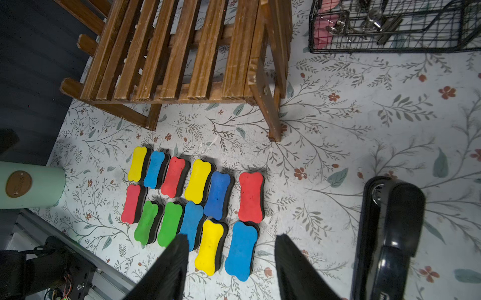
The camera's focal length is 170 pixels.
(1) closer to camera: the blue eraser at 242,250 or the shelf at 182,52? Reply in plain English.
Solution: Comparing the blue eraser at 242,250 and the shelf at 182,52, the smaller distance from the camera belongs to the shelf.
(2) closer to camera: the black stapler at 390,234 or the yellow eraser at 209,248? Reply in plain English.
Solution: Comparing the black stapler at 390,234 and the yellow eraser at 209,248, the smaller distance from the camera belongs to the black stapler.
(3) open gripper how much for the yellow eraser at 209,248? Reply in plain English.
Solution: In reality, the yellow eraser at 209,248 is 4 cm wide.
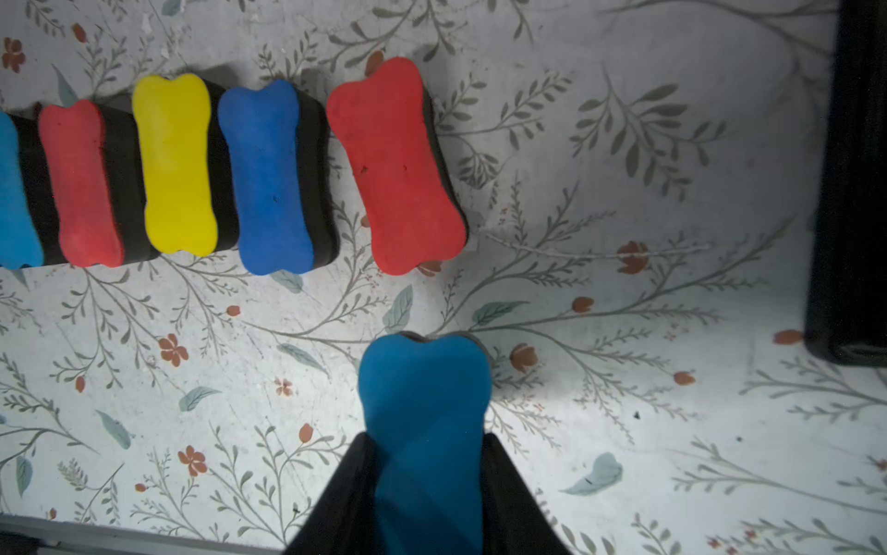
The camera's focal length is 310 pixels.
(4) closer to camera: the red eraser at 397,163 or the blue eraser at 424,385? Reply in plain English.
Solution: Comparing the red eraser at 397,163 and the blue eraser at 424,385, the smaller distance from the camera belongs to the blue eraser.
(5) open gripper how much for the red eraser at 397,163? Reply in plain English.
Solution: In reality, the red eraser at 397,163 is 3 cm wide.
